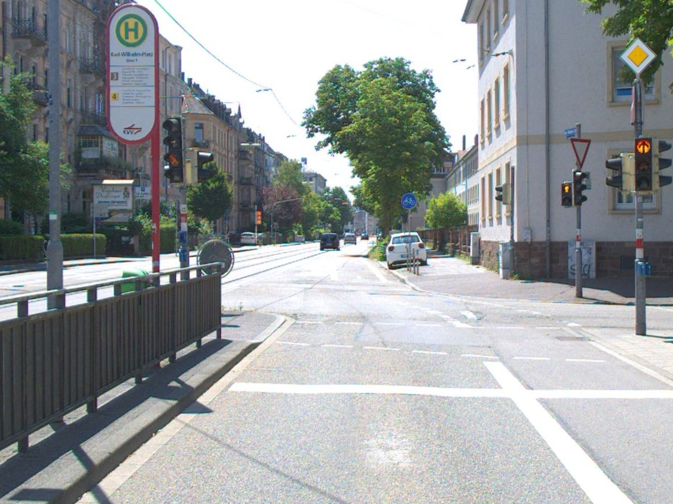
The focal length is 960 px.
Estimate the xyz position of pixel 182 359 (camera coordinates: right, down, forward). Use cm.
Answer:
(-172, 114, 1084)

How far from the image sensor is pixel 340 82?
68589mm

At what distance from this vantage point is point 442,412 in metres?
8.46

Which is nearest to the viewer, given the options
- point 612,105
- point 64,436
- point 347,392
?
point 64,436

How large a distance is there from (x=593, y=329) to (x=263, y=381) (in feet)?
25.8

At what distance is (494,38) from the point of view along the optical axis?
33.3 m

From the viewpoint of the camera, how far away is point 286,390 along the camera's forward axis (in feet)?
31.6

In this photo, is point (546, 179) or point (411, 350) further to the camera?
point (546, 179)

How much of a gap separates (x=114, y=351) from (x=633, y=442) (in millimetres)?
4277

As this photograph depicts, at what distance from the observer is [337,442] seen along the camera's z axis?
7.17 meters

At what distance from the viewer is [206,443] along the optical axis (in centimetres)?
712

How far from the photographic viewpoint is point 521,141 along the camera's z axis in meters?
28.5

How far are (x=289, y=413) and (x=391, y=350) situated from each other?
4.79 metres

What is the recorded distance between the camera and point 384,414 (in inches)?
326

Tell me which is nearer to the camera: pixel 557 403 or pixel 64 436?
pixel 64 436

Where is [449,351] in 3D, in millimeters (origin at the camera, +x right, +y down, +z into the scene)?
(1551, 1300, 13024)

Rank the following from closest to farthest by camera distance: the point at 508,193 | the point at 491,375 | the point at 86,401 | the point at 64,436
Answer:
the point at 64,436
the point at 86,401
the point at 491,375
the point at 508,193

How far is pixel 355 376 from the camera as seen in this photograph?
10481 millimetres

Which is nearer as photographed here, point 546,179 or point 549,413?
point 549,413

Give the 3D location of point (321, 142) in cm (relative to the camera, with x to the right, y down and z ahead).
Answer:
(-109, -775, 7112)

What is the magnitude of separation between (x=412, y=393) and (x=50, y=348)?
3932mm

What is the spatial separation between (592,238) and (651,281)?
2.39 m

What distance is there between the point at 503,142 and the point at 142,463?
87.5 ft
